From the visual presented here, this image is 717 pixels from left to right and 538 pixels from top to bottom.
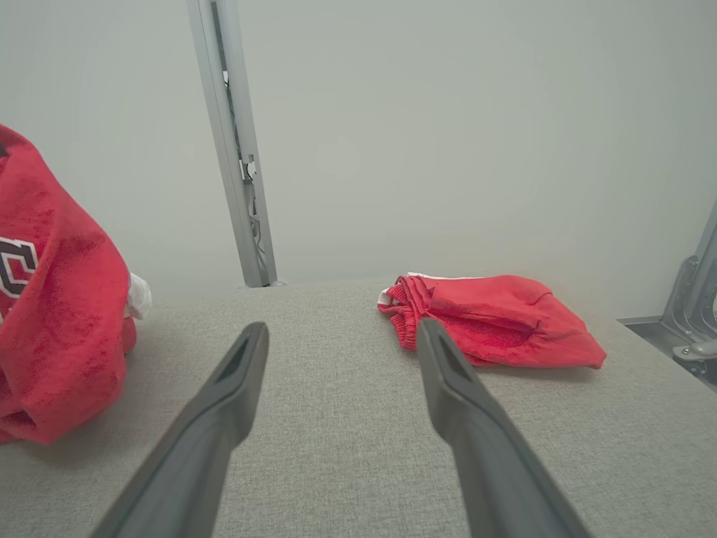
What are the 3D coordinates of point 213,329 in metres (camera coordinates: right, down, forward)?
(-0.149, 0.062, 0.366)

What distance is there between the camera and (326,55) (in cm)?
63.3

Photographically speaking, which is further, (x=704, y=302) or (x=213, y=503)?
(x=704, y=302)

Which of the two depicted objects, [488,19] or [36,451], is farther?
[488,19]

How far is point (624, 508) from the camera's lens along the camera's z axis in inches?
7.65

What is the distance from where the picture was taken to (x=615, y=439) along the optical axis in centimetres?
23.8

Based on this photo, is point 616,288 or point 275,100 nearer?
point 275,100

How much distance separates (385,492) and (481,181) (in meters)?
0.65

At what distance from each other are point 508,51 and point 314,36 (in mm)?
328

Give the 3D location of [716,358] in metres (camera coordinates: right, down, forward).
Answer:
(0.762, 0.189, 0.782)

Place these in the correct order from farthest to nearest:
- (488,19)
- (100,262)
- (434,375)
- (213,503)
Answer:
(488,19), (100,262), (434,375), (213,503)

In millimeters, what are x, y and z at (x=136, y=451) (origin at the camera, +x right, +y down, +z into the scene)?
(-147, 120, 225)

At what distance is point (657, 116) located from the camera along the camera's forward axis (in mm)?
730

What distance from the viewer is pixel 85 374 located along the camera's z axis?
7.35 inches

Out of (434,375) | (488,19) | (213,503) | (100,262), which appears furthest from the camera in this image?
(488,19)

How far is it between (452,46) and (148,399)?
26.93 inches

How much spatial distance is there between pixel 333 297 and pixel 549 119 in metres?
0.56

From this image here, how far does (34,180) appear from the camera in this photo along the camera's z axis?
19.2 centimetres

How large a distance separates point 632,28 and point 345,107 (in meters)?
0.51

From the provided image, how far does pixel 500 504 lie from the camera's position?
57mm

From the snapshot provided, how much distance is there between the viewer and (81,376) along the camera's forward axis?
0.607ft

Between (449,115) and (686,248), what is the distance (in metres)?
0.64

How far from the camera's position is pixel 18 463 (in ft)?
0.70
